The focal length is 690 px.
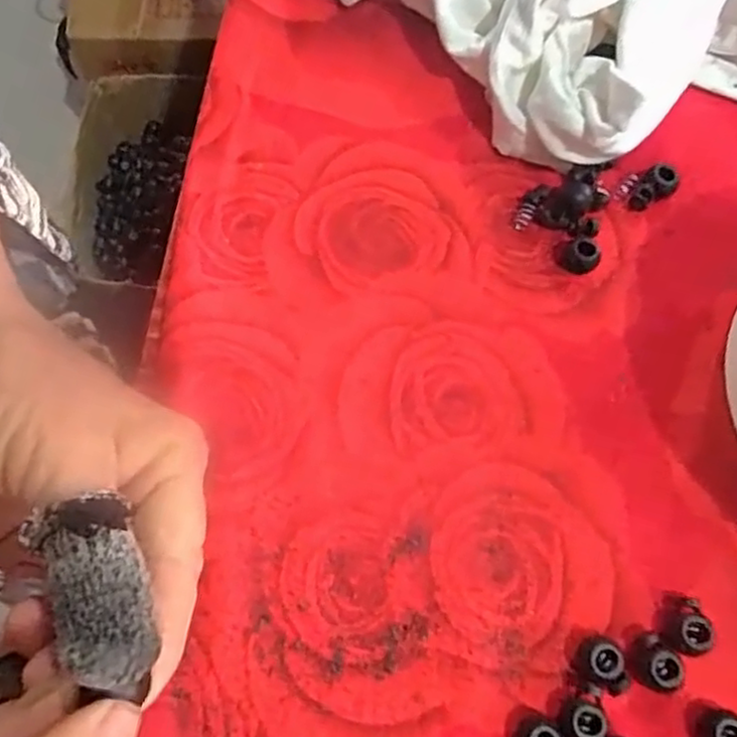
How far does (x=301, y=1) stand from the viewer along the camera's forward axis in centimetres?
34.2

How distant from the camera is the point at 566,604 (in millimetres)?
254

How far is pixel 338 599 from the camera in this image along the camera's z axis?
0.811ft

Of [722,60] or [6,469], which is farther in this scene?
[722,60]

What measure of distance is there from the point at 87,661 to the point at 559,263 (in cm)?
23.4

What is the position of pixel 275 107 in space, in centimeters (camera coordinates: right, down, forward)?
(-4.3, -12.1, 31.9)

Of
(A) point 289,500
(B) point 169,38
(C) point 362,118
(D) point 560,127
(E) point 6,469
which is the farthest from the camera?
(B) point 169,38

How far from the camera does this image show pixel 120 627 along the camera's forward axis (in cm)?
16.4

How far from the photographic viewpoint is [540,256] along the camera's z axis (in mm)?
302

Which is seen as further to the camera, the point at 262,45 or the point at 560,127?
the point at 262,45

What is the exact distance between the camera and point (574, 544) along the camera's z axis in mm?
262

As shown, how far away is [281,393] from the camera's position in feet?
0.88

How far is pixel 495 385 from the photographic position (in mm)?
279

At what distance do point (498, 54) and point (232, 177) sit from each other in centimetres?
12.7

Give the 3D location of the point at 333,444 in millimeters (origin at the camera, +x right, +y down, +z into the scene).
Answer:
(-13, 29, 266)

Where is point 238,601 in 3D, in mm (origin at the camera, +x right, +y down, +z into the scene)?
(-46, 82, 243)

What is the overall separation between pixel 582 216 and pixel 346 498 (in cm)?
16.1

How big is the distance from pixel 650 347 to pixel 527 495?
86mm

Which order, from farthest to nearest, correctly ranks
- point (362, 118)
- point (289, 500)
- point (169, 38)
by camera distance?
point (169, 38)
point (362, 118)
point (289, 500)

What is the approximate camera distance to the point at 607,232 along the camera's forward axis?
1.007ft

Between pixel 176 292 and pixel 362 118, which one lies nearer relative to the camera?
pixel 176 292

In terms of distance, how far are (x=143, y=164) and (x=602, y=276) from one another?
0.53 meters

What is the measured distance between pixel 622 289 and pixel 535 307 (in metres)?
0.04
